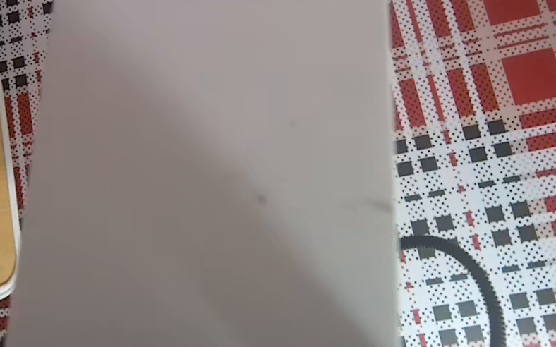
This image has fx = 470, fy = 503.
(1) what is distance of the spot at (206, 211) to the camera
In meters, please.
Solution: Around 0.075 m.
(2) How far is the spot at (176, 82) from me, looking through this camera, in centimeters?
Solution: Somewhere near 7.5 cm.
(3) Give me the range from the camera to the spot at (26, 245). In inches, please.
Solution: I'd say 2.8 in.
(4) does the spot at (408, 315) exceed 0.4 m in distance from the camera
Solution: Yes
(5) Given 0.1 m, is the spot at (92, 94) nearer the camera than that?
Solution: Yes
